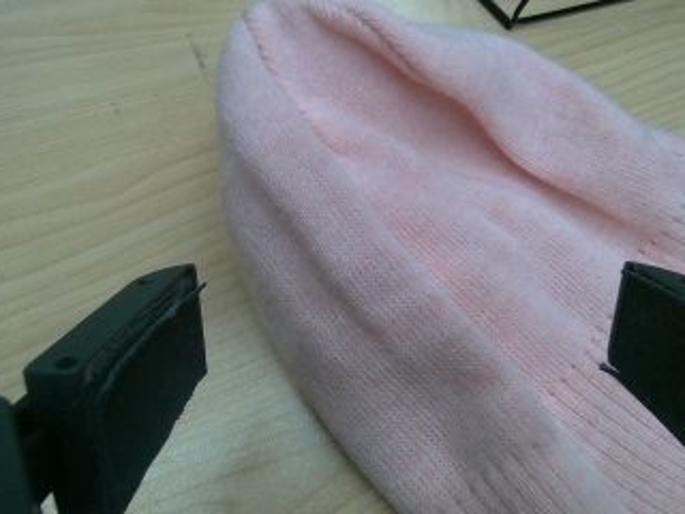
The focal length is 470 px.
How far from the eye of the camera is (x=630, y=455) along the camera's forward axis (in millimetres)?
145

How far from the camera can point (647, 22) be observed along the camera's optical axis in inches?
10.60

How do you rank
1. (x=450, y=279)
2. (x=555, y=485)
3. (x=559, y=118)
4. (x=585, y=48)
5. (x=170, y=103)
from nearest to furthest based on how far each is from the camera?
(x=555, y=485) → (x=450, y=279) → (x=559, y=118) → (x=170, y=103) → (x=585, y=48)

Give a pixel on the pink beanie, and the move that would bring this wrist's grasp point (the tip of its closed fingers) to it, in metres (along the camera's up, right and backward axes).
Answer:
[480, 236], offset (0.015, 0.037, -0.054)

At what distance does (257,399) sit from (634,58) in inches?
10.39

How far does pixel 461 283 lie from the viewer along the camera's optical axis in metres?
0.160

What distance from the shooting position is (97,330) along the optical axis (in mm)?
70

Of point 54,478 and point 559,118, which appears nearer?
point 54,478

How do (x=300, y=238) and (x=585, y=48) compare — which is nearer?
(x=300, y=238)

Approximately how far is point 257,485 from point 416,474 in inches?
1.85

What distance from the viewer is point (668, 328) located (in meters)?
0.078

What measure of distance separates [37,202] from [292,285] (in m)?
0.110

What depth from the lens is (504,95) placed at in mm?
185

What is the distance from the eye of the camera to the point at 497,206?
17.7 centimetres

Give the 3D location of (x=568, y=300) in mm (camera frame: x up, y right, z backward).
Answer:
(-16, 81, -164)

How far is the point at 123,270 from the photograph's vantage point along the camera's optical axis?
0.552ft

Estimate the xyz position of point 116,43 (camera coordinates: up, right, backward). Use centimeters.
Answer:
(10.5, -11.1, -23.1)
